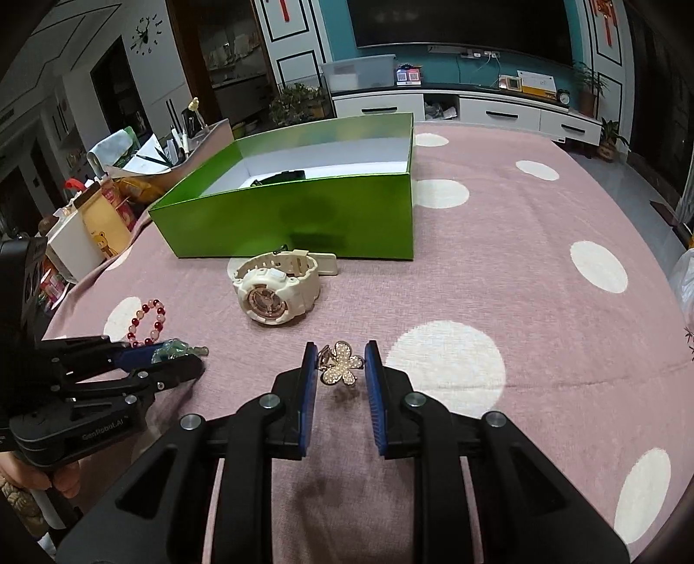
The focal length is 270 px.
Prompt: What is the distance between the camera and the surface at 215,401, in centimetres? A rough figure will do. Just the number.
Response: 15

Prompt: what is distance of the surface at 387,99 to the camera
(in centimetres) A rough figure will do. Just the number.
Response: 142

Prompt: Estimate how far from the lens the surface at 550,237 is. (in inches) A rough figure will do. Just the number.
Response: 8

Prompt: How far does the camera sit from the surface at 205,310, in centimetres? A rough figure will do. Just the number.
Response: 21

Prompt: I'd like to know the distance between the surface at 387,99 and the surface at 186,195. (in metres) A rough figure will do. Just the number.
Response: 1.63

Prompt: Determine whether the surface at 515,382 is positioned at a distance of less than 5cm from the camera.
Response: nope

